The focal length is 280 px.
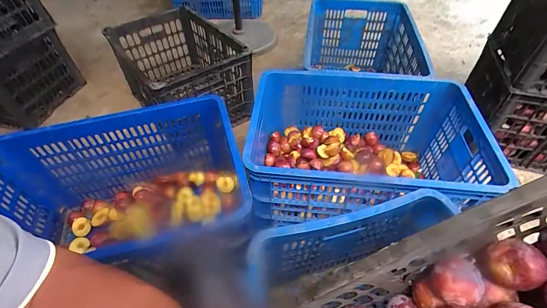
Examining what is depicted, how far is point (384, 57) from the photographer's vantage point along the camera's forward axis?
1399 millimetres

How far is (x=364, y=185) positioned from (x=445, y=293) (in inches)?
10.86

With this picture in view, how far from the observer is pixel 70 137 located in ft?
2.18

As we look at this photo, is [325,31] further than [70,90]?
Yes

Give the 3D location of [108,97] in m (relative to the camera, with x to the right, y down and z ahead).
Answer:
(-0.695, -0.236, 1.195)

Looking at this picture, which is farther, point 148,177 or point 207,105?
point 148,177

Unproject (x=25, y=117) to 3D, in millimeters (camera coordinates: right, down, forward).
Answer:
(-891, -130, 1021)

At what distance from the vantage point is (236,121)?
109.8 centimetres

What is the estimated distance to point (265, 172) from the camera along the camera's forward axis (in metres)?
0.56

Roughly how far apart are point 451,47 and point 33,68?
2.04 metres

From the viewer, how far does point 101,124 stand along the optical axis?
26.49 inches

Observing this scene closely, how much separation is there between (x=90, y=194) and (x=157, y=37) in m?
0.61

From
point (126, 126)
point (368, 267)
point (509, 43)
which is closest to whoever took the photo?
point (368, 267)

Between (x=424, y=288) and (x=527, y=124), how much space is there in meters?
0.82

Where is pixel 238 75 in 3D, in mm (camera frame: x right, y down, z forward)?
(-122, -276, 1000)

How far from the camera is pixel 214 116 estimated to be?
29.00 inches

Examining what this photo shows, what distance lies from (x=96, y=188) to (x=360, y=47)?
4.083 ft

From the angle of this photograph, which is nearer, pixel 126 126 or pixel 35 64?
pixel 126 126

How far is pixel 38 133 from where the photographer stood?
24.52 inches

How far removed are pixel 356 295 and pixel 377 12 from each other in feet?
4.01

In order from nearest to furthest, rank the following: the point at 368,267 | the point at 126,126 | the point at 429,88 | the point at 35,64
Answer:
the point at 368,267
the point at 126,126
the point at 429,88
the point at 35,64

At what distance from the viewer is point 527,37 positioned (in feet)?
2.77

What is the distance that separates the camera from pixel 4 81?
3.080ft
